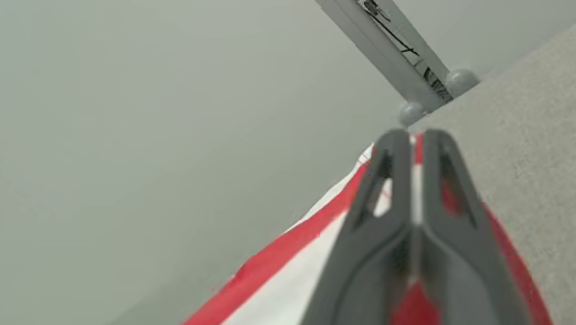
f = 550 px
- Camera-to-pixel (427,103) range? Answer in millimeters.
= 690
- Can you tell how far pixel (361,44) is from the camera? Answer in millimeters.
= 652
- camera to pixel (337,97) distance pls
Answer in millimeters.
= 703
- Can you tell how far pixel (535,80) is from the camera? Answer in millimeters.
= 308
- How far is pixel (512,105) from where the picture was taken? Answer in millimeters.
= 306
- What's the depth to pixel (48,305)? Answer in millimeters.
= 1050
